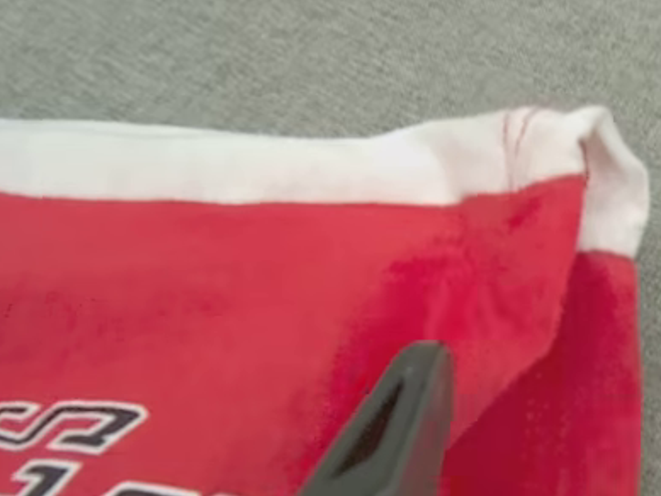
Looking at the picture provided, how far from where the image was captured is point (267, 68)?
19.2 cm

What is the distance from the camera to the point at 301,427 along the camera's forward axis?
5.12 inches

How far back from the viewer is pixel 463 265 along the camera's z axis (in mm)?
134

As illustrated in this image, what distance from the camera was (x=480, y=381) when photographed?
0.404 feet

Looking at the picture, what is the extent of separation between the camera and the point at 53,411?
0.142m

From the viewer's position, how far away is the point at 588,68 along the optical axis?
0.176 m

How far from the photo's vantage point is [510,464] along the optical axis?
0.124 m

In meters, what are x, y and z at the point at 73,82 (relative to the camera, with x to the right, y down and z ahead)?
(-0.051, -0.035, 0.202)

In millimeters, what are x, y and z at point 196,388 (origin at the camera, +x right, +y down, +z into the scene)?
(-19, 22, 139)

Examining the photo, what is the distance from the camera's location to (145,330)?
148 mm

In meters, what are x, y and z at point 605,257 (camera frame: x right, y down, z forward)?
(0.045, 0.001, 0.136)

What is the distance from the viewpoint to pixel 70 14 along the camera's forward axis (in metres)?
0.214
